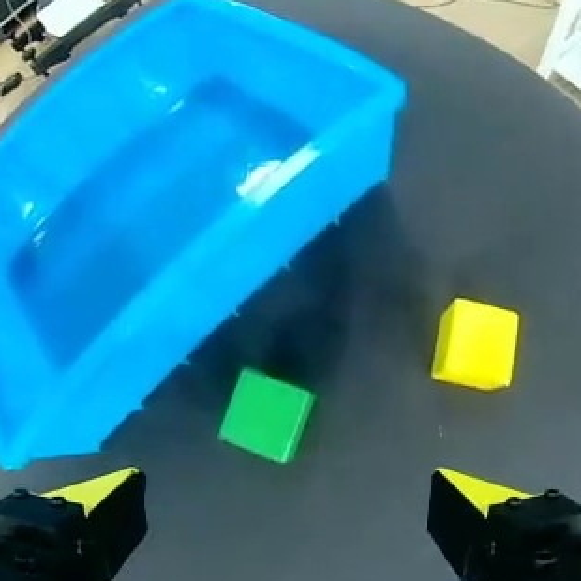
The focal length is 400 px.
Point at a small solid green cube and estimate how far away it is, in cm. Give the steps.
Position in the image: (270, 407)
Edge pixels: (231, 403), (303, 430)
Size in the image = sqrt((303 - 231)^2 + (430 - 403)^2) = 77 px
True size: about 3.1 cm
Depth = focal length * true size / size in the image = 400 * 3.1 / 77 = 16.1 cm
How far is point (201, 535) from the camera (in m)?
0.17
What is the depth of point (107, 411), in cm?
16.4
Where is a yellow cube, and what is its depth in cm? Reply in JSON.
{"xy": [478, 332], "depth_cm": 14.4}
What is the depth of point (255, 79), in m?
0.20
